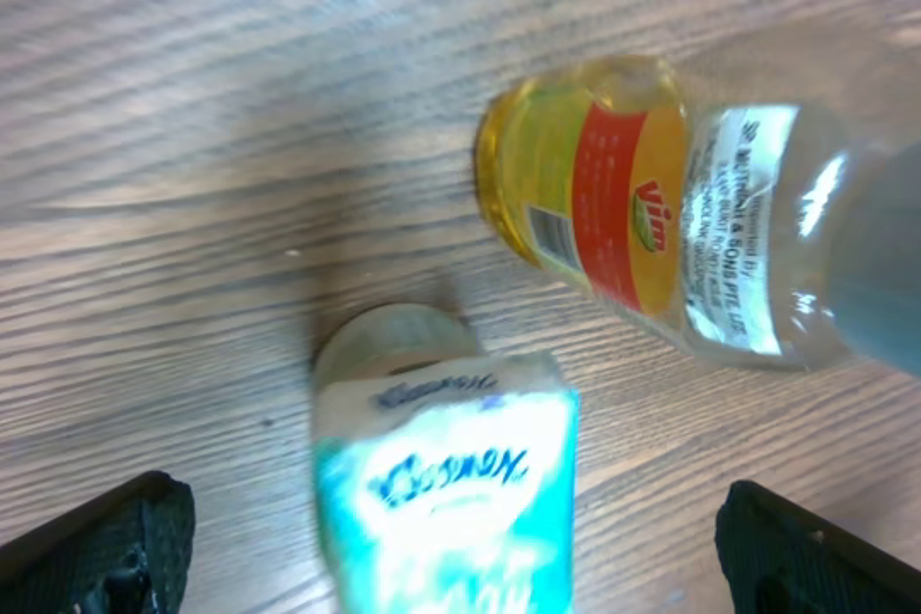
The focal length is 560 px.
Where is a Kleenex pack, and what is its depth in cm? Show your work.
Location: (446, 437)
Endpoints: (316, 484), (572, 484)
Apparent span = 572 - 316 = 256 px
Real span ~ 4.9 cm
Distance from the camera = focal length * real span / apparent span = 560 * 4.9 / 256 = 10.7 cm
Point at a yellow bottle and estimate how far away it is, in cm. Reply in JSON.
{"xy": [674, 176], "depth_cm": 9.1}
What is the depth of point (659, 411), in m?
0.25
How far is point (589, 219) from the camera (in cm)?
12.1
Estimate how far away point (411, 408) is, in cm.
10.3
